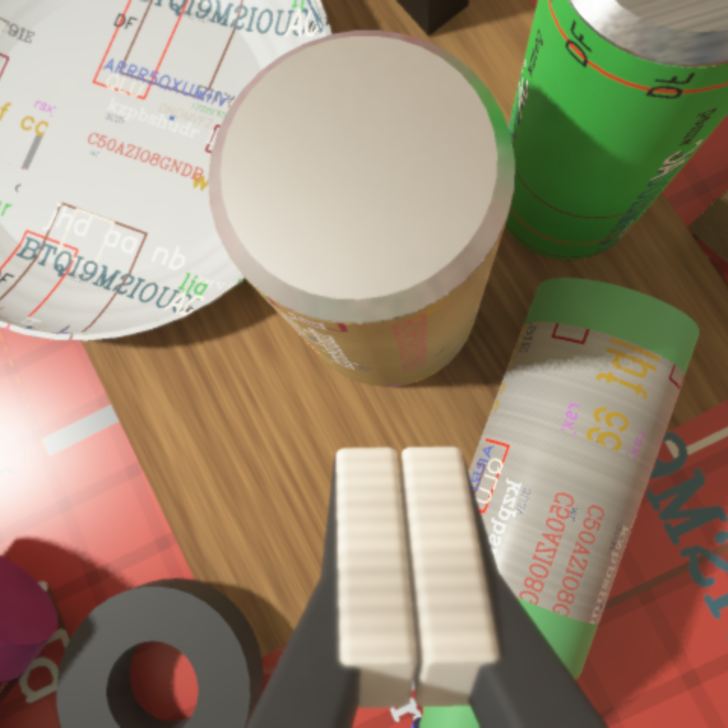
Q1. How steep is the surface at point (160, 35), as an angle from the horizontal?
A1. ~0 degrees

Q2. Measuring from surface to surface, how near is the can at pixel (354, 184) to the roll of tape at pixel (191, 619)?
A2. ~3.6 in

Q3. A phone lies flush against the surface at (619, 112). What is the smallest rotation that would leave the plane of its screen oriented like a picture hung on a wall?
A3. ~0 degrees

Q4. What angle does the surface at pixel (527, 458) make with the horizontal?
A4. ~30 degrees

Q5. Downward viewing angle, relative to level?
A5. ~80 degrees

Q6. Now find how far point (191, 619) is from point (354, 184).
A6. ~6.5 in

